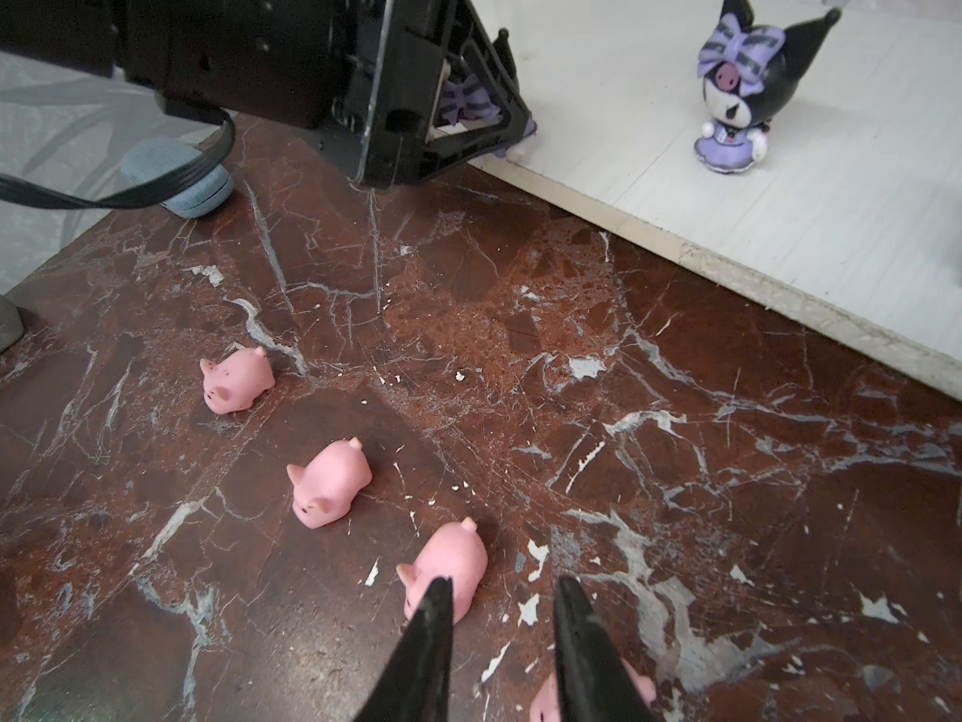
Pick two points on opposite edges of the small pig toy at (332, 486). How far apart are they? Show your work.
Real span ≈ 3.4 cm
Opposite edges: (317, 455), (346, 513)
Span in the image = sqrt((346 - 317)^2 + (513 - 455)^2) = 65 px
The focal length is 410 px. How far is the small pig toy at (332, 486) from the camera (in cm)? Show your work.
Distance = focal length * real span / span in the image = 410 * 3.4 / 65 = 21.4 cm
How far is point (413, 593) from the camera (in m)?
0.181
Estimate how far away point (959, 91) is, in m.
0.252
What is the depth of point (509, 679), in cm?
18.0
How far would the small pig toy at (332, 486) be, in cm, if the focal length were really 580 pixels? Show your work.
Distance = focal length * real span / span in the image = 580 * 3.4 / 65 = 30.3 cm
